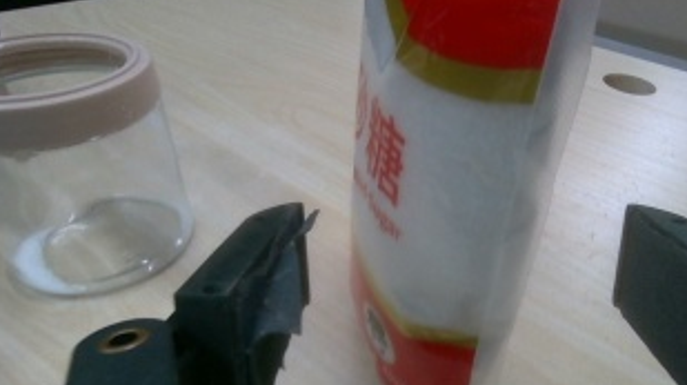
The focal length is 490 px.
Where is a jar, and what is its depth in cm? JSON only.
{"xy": [63, 152], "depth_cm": 17.1}
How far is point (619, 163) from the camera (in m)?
0.317
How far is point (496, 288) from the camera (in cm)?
12.0
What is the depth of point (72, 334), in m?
0.198
